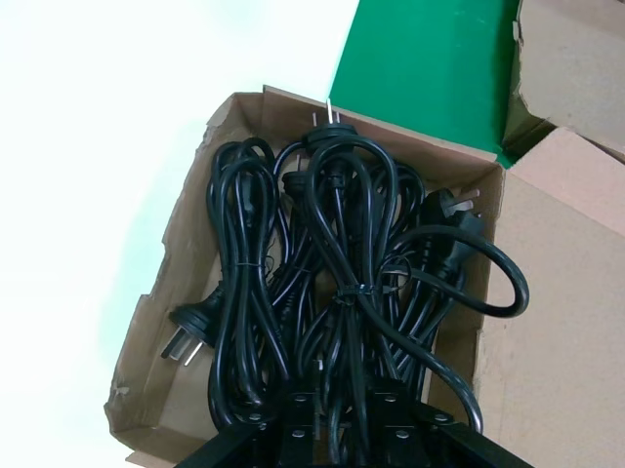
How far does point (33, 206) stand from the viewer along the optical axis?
274mm

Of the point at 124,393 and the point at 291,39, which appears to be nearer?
the point at 124,393

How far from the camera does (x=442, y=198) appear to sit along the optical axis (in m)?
0.28

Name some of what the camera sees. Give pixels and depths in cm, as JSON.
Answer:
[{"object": "full box", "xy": [186, 234], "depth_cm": 24.8}]

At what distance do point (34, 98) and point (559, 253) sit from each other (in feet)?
1.37

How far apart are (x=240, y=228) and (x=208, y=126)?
0.08 metres

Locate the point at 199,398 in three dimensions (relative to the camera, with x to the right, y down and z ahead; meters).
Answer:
(-0.077, 0.108, 0.254)

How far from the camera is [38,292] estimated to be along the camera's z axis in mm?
261

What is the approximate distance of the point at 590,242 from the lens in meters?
0.30

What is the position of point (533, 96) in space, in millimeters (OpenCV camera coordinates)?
(212, -136, 367)

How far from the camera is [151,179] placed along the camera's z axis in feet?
0.96

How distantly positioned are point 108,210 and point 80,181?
31 millimetres

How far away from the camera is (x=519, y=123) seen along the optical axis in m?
0.32

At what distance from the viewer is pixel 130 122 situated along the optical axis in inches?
11.86

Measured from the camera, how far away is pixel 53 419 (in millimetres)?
243

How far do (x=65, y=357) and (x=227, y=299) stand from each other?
0.12 meters

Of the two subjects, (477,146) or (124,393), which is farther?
(477,146)

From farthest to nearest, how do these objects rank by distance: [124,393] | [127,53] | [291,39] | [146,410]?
[291,39] → [127,53] → [146,410] → [124,393]
